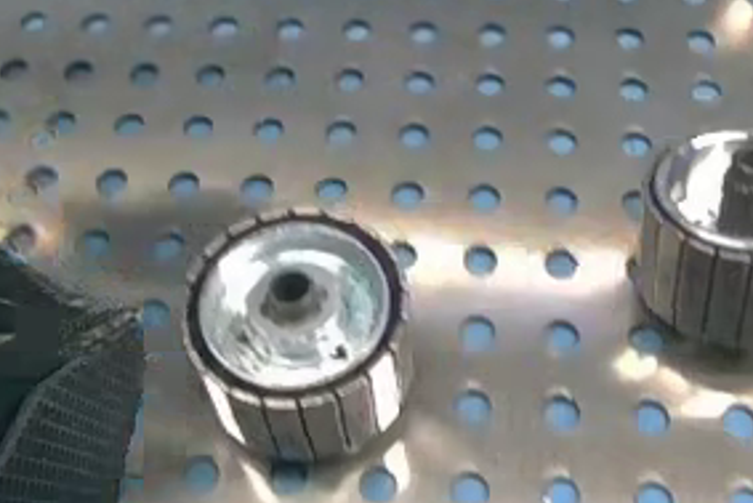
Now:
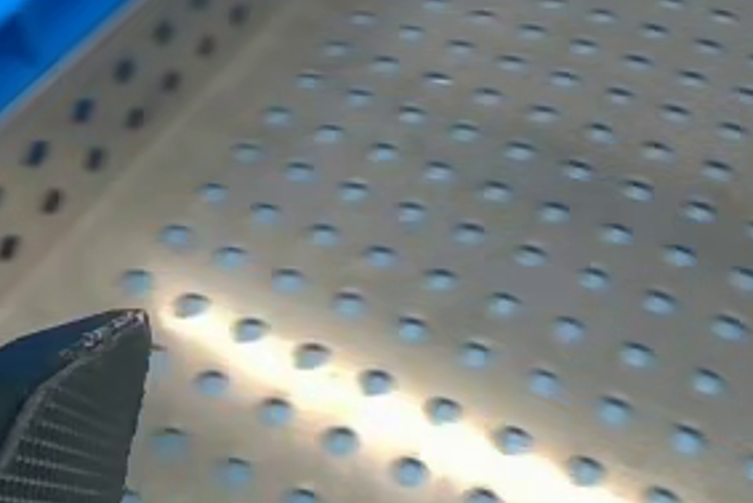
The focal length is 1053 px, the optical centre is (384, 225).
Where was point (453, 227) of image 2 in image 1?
out of view
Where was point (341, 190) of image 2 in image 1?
out of view
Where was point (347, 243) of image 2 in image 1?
out of view
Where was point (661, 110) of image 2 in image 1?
out of view
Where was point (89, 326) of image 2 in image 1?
on the gripper
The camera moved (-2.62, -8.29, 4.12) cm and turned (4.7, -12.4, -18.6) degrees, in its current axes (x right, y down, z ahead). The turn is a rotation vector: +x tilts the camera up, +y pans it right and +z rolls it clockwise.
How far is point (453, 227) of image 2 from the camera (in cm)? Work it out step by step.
In image 1: out of view, so can't triangulate
Depth by eye ≈ 25.9 cm
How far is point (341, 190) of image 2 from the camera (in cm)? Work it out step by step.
In image 1: out of view, so can't triangulate
Depth by eye ≈ 26.9 cm
